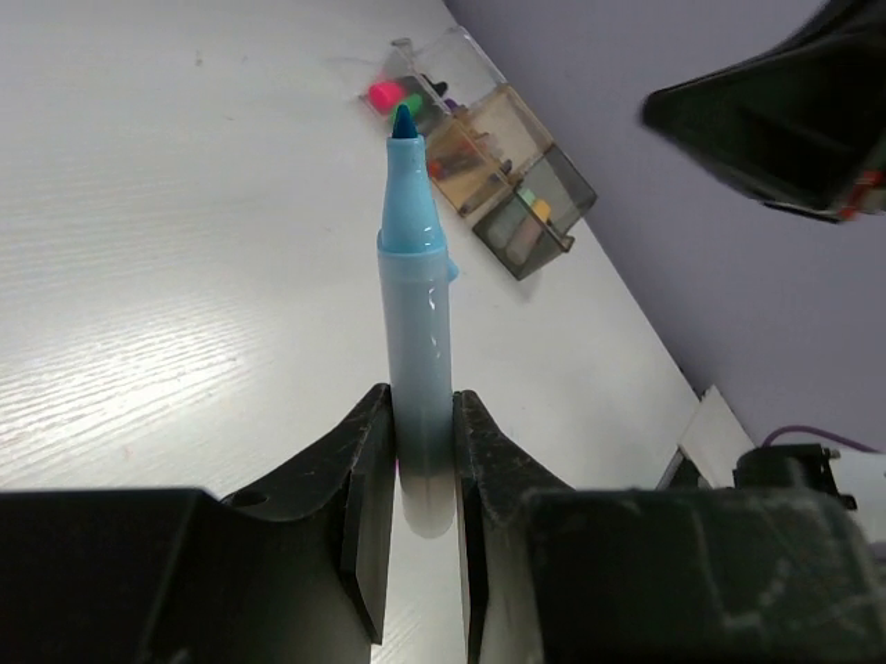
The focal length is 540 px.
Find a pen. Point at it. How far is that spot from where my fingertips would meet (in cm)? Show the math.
Where the fingertips would meet: at (425, 398), depth ~ 14.9 cm
Pen: at (417, 270), depth ~ 10.3 cm
Ahead = object depth - fingertip depth = 10.3 - 14.9 = -4.6 cm
Right of the fingertips ~ 0.0 cm
Down from the fingertips ~ -2.9 cm
Straight-line distance = sqrt(ahead**2 + right**2 + down**2) = sqrt((-4.6)**2 + 0.0**2 + (-2.9)**2) = 5.4 cm
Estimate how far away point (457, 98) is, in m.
0.59
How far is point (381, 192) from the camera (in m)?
0.47
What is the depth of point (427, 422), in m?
0.12
